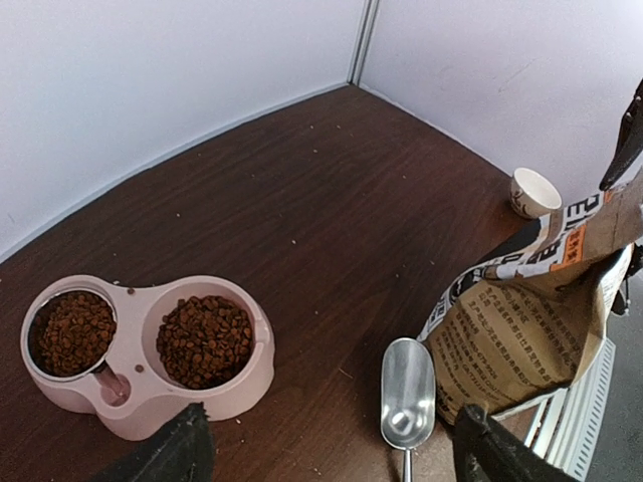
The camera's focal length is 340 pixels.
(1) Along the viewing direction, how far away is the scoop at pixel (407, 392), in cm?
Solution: 31 cm
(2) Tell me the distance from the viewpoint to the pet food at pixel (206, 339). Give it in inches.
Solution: 13 in
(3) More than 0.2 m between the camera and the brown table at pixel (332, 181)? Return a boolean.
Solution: true
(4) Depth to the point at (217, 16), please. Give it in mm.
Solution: 460 mm
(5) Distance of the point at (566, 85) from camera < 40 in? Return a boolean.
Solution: true
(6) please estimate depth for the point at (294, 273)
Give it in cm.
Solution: 44 cm
